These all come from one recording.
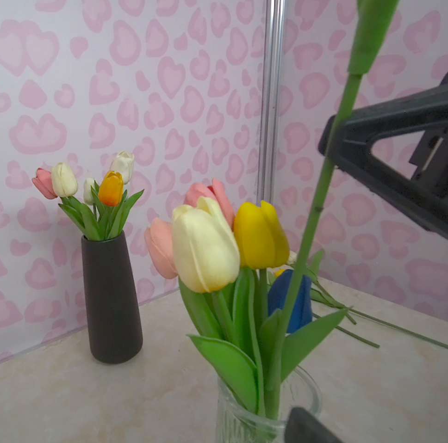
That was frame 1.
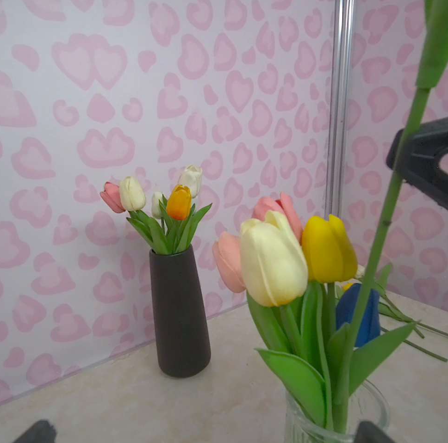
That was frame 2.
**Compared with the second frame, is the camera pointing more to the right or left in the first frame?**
right

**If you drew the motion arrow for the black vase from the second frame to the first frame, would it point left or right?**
left

